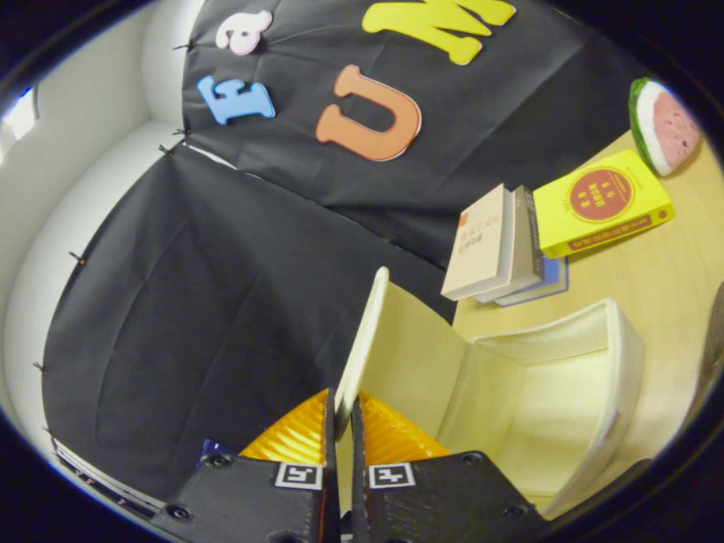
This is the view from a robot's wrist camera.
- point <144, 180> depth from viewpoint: 94.6 centimetres
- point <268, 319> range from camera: 92.5 centimetres
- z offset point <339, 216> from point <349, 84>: 47.1 centimetres
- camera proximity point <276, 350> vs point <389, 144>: point <389, 144>
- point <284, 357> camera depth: 89.9 centimetres
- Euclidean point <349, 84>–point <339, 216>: 61.1 centimetres
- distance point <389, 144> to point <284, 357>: 91.7 centimetres
